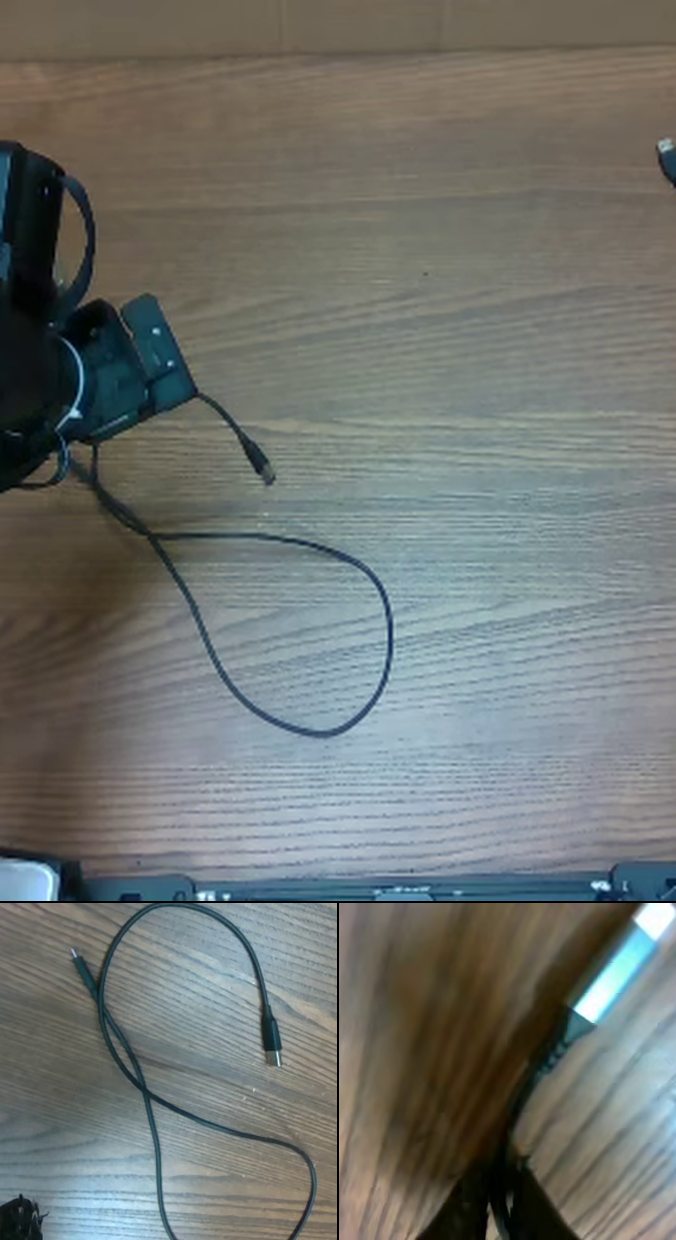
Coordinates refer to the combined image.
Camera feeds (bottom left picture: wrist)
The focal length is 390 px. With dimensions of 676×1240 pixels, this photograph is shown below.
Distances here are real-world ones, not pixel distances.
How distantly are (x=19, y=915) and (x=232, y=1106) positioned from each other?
20.8cm

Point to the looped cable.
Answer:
[149,1109]

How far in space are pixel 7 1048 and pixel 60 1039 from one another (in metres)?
0.037

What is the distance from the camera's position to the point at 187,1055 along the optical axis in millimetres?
308

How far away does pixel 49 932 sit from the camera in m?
0.283

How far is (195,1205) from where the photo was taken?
0.339 m

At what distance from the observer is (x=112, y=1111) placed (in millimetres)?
314

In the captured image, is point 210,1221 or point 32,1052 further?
point 210,1221

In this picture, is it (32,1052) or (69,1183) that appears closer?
(32,1052)

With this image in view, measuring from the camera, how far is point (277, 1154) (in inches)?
13.17

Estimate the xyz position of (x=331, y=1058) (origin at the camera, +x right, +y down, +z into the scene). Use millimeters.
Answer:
(142, -12, 318)

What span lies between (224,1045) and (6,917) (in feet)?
0.575

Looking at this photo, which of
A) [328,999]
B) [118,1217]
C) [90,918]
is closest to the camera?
[90,918]

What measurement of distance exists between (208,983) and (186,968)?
2.0 centimetres

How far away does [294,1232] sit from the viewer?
35.4 cm

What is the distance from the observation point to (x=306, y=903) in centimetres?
28.9

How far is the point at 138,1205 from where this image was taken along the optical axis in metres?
0.335

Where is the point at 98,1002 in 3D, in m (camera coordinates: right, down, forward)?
(-0.049, -0.050, 0.293)
